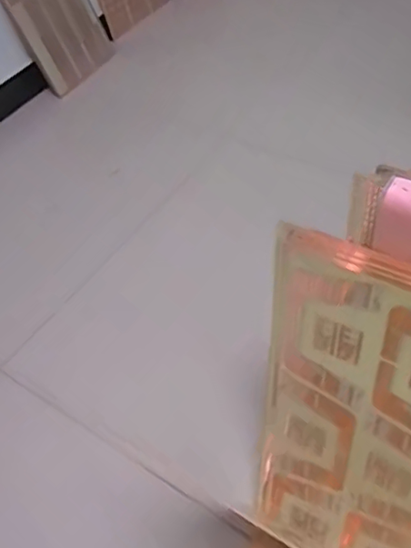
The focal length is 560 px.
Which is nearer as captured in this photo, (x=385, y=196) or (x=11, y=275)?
(x=385, y=196)

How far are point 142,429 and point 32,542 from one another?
32.0cm

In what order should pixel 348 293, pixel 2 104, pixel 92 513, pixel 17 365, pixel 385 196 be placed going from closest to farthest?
pixel 385 196
pixel 348 293
pixel 17 365
pixel 92 513
pixel 2 104

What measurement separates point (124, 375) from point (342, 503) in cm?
69.4

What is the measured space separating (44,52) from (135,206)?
589 millimetres

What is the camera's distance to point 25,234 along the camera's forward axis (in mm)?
1813

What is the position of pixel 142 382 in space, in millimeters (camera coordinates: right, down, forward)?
(-145, 249, 1318)

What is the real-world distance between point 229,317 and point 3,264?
2.359 ft

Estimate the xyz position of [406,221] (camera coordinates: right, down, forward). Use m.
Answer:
(0.165, -0.043, 0.451)

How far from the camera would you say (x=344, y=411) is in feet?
2.055

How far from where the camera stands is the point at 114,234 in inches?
56.45

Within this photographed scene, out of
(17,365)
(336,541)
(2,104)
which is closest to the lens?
(336,541)

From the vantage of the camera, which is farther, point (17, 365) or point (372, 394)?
point (17, 365)

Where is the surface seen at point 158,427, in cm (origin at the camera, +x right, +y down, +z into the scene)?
(-10.8, 35.8, 133.4)

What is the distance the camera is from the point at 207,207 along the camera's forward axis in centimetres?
130.0

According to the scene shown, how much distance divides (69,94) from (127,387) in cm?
93.8

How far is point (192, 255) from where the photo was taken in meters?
1.326

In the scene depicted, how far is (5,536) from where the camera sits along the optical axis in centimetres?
123.7

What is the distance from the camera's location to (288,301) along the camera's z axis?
1.954 feet

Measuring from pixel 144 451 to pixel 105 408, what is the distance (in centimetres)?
14.1

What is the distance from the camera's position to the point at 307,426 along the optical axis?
67.2 cm

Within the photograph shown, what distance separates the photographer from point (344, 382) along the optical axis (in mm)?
604

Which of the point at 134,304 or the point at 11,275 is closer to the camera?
the point at 134,304
